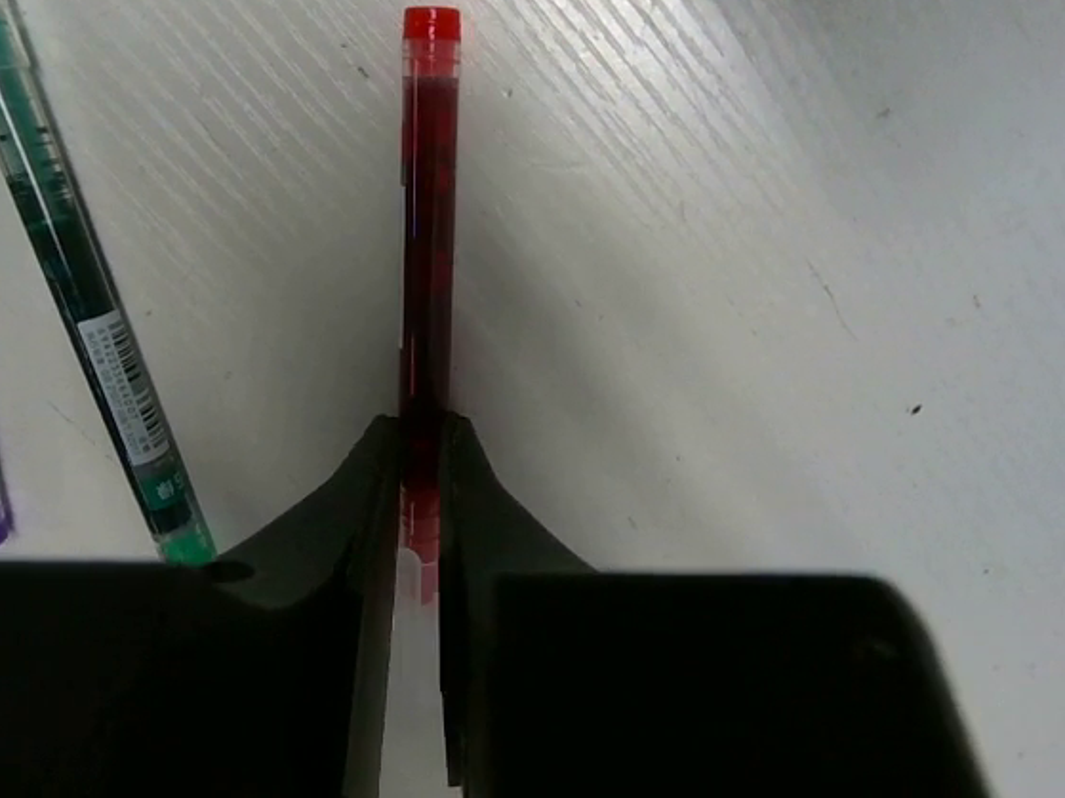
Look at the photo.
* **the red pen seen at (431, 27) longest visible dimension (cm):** 12
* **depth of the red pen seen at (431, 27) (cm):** 12
